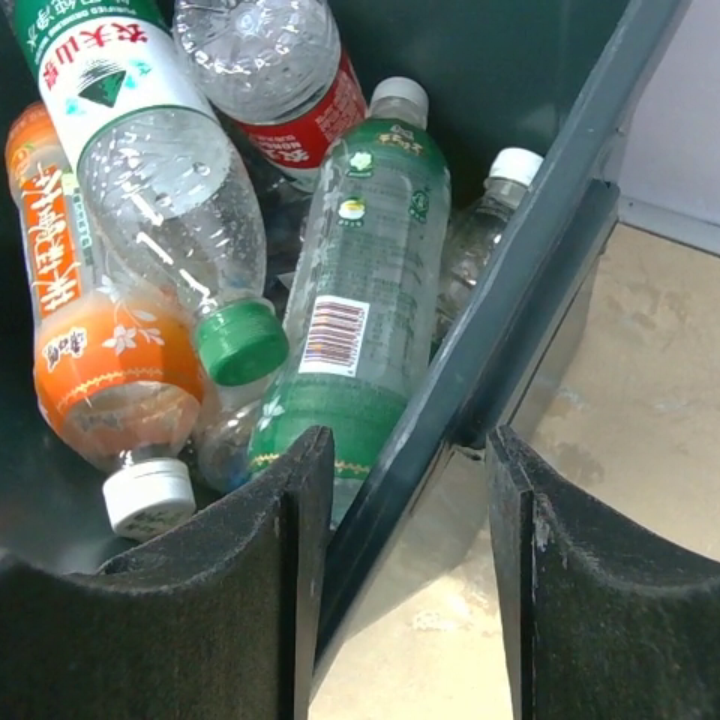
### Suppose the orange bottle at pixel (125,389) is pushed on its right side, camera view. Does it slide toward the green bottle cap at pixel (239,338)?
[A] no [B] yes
[A]

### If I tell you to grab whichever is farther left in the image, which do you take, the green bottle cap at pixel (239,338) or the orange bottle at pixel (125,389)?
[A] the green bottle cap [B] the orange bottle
[B]

